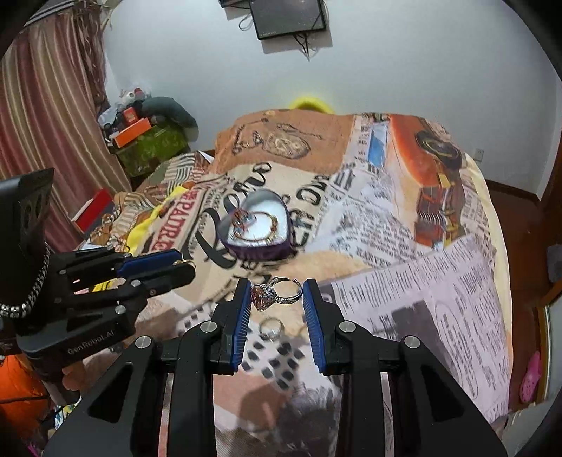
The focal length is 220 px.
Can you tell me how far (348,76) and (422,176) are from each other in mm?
939

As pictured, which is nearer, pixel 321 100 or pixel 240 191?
pixel 240 191

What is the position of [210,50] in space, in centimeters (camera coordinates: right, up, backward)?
(-42.3, 121.1, -101.9)

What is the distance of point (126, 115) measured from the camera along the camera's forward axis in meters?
1.065

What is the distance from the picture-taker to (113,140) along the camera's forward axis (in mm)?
1205

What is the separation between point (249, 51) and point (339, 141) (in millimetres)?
1010

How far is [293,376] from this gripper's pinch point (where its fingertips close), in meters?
0.082

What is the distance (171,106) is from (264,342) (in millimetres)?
1659

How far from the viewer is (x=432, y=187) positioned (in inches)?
15.42

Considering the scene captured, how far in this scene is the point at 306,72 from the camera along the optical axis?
102.0cm

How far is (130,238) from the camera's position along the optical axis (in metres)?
0.492

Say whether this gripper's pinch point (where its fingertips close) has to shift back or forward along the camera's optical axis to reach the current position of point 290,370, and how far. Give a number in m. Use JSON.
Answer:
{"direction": "forward", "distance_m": 0.022}

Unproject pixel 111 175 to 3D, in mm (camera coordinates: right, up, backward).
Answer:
(-1347, 472, -1379)

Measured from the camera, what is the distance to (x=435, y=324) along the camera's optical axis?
175 mm

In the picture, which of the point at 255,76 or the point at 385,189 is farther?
the point at 255,76

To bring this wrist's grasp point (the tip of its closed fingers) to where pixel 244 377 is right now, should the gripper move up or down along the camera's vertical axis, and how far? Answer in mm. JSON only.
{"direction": "down", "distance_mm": 82}

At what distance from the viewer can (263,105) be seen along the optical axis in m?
1.270

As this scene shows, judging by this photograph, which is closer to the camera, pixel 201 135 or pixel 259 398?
pixel 259 398

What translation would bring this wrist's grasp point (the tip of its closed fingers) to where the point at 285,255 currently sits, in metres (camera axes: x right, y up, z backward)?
(0.013, 0.008, -0.148)

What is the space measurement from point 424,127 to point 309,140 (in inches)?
14.25

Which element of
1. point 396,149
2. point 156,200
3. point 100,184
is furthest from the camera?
point 100,184

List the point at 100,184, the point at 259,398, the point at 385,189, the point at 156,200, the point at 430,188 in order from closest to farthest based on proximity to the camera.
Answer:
the point at 259,398 → the point at 385,189 → the point at 430,188 → the point at 156,200 → the point at 100,184

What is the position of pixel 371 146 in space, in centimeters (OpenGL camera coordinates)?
(27.7, 24.7, -54.1)

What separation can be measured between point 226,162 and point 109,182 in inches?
59.39

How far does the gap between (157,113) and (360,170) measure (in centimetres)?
149.9

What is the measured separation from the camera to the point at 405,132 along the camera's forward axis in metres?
0.494

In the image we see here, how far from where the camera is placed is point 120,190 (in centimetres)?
148.0
